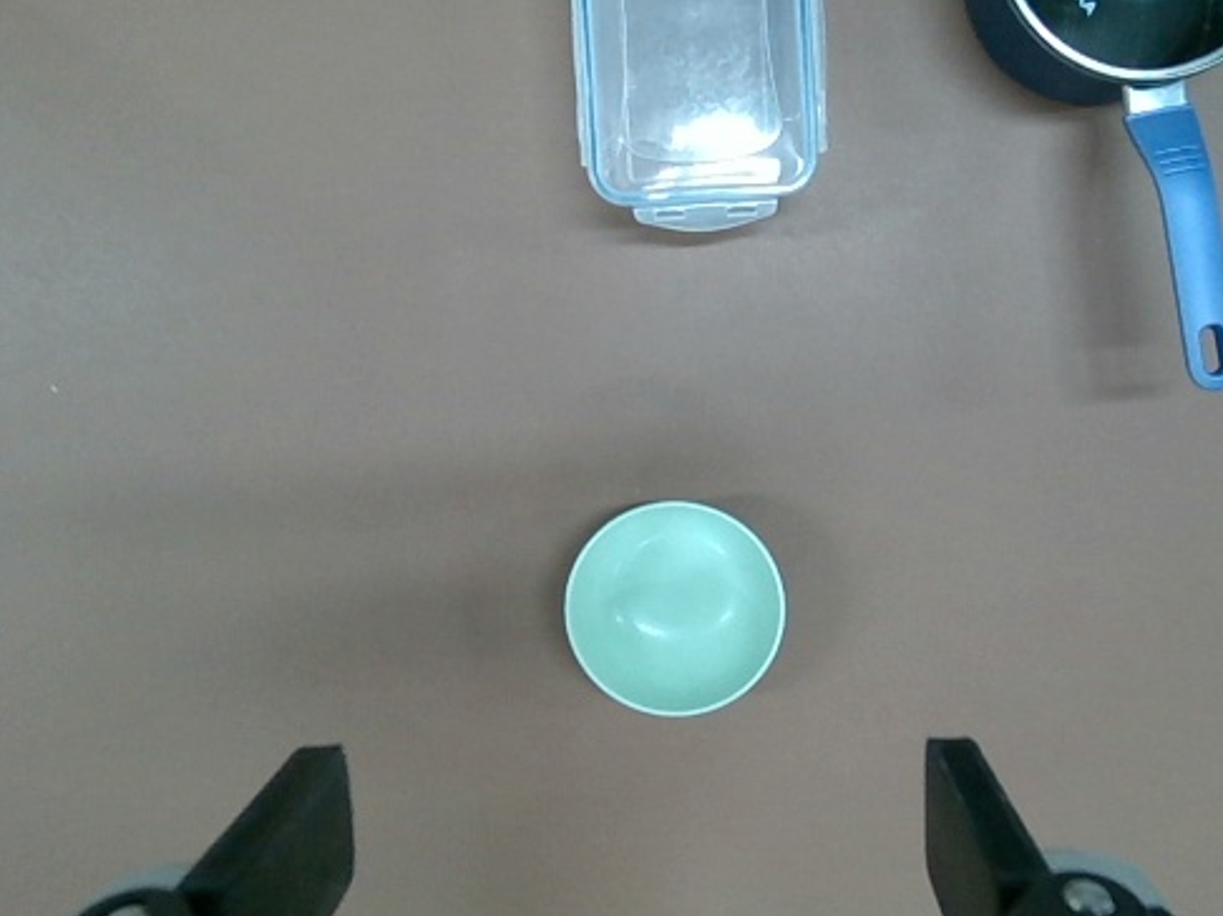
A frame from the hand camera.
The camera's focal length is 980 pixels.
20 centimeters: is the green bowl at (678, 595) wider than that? no
